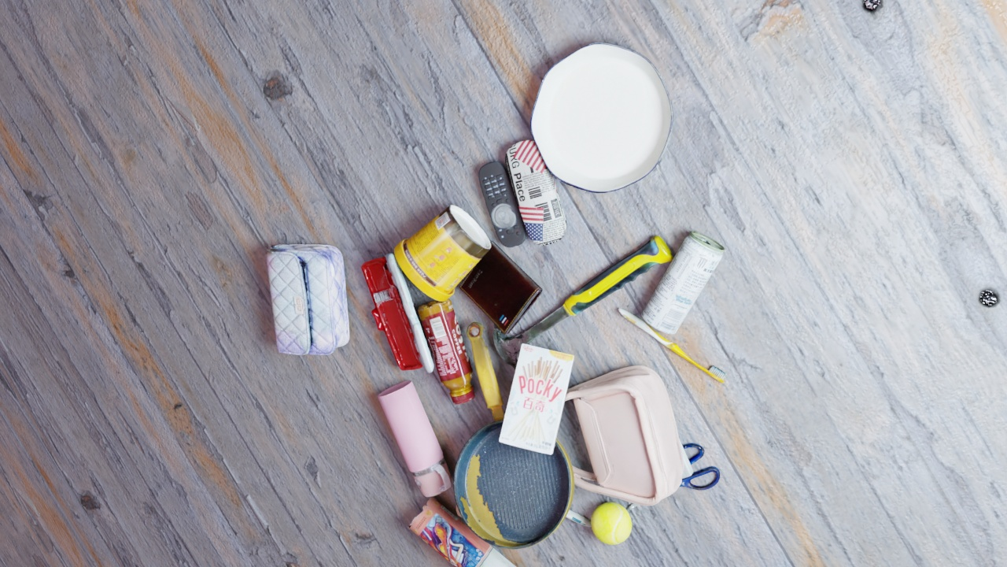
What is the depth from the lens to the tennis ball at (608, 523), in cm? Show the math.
Edges: (611, 501), (611, 545)
Actual span across the line of sight ≈ 7.0 cm
Apparent span = 545 − 501 = 44 px
Focal length ≈ 720 px
Distance from the camera = focal length × actual span ÷ apparent span = 720 × 7.0 ÷ 44 = 114.5 cm
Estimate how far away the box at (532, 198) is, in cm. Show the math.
Edges: (521, 141), (549, 243)
Actual span across the line of sight ≈ 16.2 cm
Apparent span = √((549 − 521)² + (243 − 141)²) = 106 px
Distance from the camera = focal length × actual span ÷ apparent span = 720 × 16.2 ÷ 106 = 110.0 cm
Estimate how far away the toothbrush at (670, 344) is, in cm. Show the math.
Edges: (618, 311), (725, 379)
Actual span across the line of sight ≈ 19.2 cm
Apparent span = √((725 − 618)² + (379 − 311)²) = 127 px
Distance from the camera = focal length × actual span ÷ apparent span = 720 × 19.2 ÷ 127 = 108.9 cm
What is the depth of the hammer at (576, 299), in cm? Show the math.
Edges: (498, 352), (665, 241)
Actual span across the line of sight ≈ 31.2 cm
Apparent span = √((665 − 498)² + (352 − 241)²) = 201 px
Distance from the camera = focal length × actual span ÷ apparent span = 720 × 31.2 ÷ 201 = 111.8 cm
